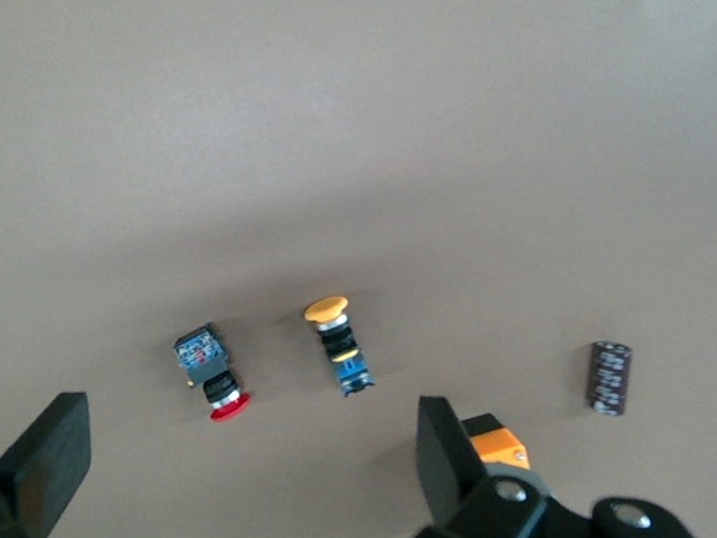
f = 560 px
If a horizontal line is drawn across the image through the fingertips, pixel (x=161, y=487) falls below it.
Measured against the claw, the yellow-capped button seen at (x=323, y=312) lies right.
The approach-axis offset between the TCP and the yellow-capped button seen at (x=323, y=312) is 0.31 meters.
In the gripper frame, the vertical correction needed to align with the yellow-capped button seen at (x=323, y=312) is 0.07 meters down.
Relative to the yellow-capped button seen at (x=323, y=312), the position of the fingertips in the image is lower.
